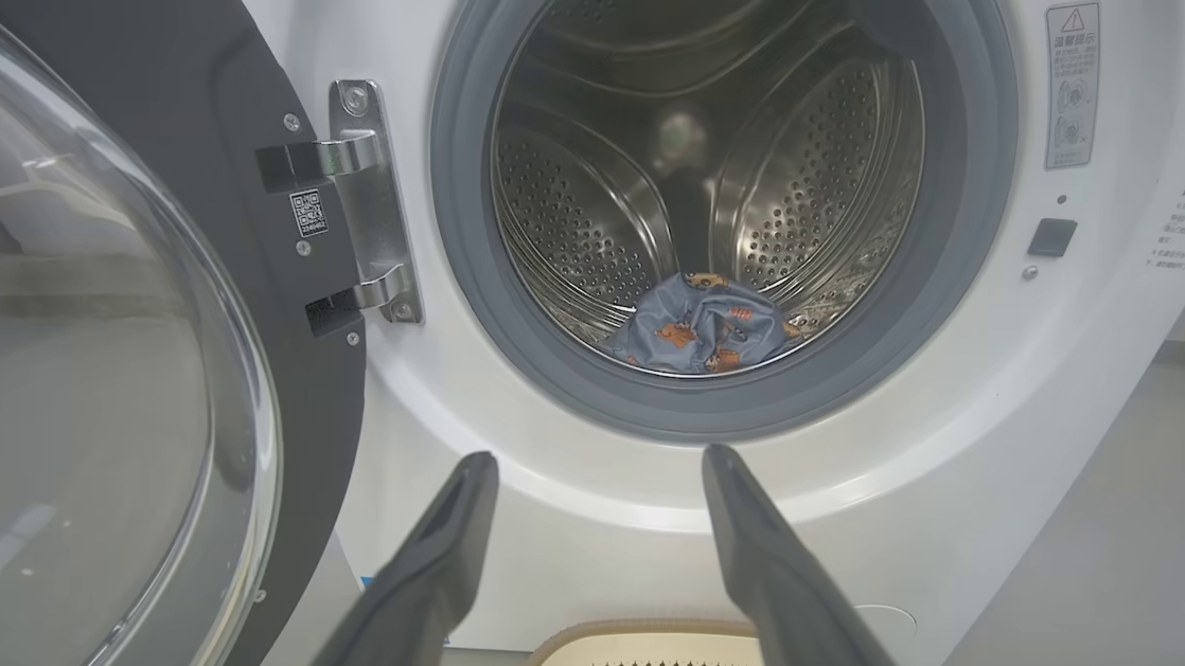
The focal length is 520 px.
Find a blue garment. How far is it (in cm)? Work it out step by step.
Position in the image: (706, 326)
Edges: (625, 323), (788, 323)
Span in pixels = 788 − 625 = 163 px
True span ≈ 13.8 cm
Distance from the camera = focal length × true span / span in pixels = 520 × 13.8 / 163 = 44.0 cm
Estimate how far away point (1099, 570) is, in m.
0.617
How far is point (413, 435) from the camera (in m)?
0.356
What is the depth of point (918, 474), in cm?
35.8
